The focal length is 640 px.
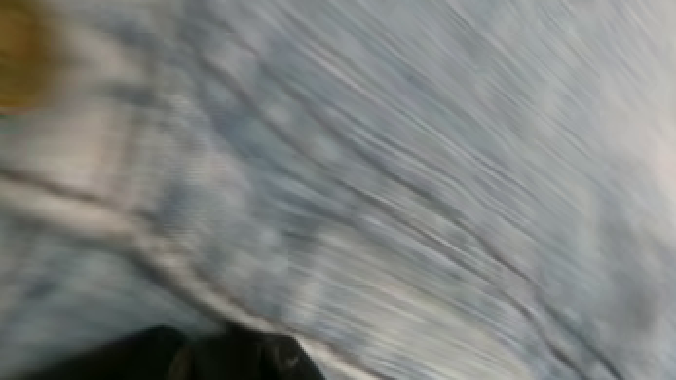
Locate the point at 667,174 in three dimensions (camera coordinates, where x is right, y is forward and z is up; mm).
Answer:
(103, 222, 6)

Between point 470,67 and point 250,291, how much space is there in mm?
76

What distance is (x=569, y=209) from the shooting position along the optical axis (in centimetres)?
18.3

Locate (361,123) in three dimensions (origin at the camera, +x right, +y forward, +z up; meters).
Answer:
(0.004, 0.127, 0.013)

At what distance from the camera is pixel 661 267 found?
0.222m

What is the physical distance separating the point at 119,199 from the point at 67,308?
17 mm

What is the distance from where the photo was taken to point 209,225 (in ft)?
0.334

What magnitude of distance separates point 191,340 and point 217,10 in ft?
0.173

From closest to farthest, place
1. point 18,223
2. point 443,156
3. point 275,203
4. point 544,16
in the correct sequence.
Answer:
1. point 18,223
2. point 275,203
3. point 443,156
4. point 544,16

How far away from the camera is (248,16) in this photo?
0.104 meters

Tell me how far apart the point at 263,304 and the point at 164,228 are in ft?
0.082

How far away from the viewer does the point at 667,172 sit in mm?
222

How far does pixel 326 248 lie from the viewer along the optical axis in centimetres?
12.2

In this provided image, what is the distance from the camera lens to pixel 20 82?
77 mm

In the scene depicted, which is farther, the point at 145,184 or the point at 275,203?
the point at 275,203

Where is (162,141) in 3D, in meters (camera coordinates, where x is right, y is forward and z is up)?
(-0.027, 0.094, 0.007)

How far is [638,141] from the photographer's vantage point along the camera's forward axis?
207 millimetres

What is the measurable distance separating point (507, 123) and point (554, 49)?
28 millimetres

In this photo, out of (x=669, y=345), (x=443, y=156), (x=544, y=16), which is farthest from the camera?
(x=669, y=345)

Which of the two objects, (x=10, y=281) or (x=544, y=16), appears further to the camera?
(x=544, y=16)

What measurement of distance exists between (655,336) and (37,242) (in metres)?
0.199

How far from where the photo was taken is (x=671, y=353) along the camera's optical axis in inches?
9.05

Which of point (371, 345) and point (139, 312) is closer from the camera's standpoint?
point (139, 312)
